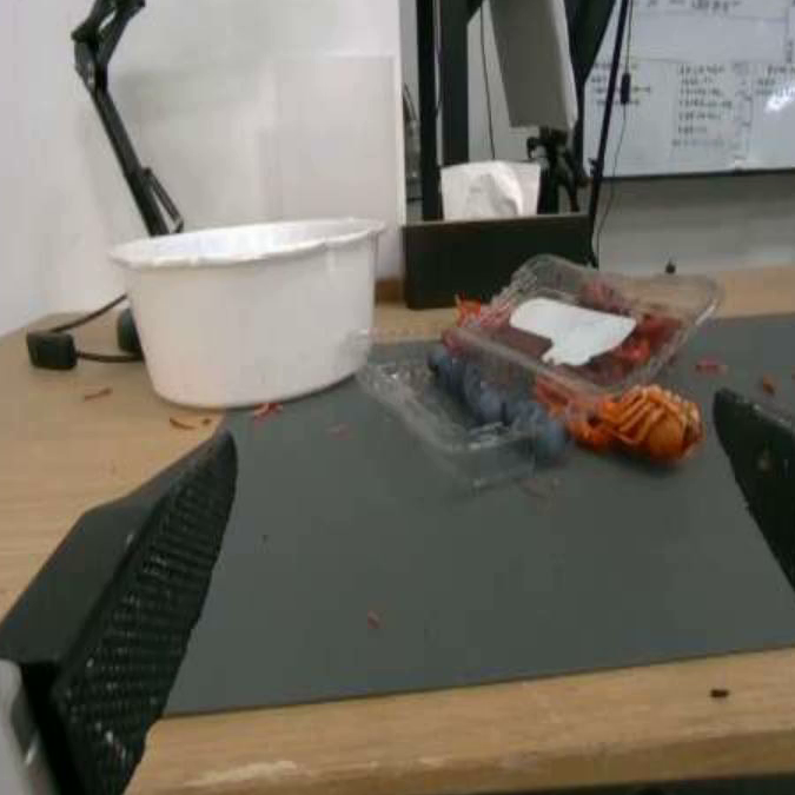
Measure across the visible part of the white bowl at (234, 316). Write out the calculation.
True span ≈ 18.3 cm
Opposite edges: (138, 327), (373, 301)
Span in pixels = sqrt((373 - 138)^2 + (327 - 301)^2) = 236 px
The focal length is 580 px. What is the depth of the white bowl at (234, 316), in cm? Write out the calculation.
Depth = focal length * true span / span in pixels = 580 * 18.3 / 236 = 45.0 cm
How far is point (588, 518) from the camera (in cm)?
28.6
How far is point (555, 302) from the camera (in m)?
0.480
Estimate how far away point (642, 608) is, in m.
0.229
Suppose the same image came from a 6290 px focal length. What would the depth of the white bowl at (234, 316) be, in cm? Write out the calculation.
Depth = focal length * true span / span in pixels = 6290 * 18.3 / 236 = 487.7 cm
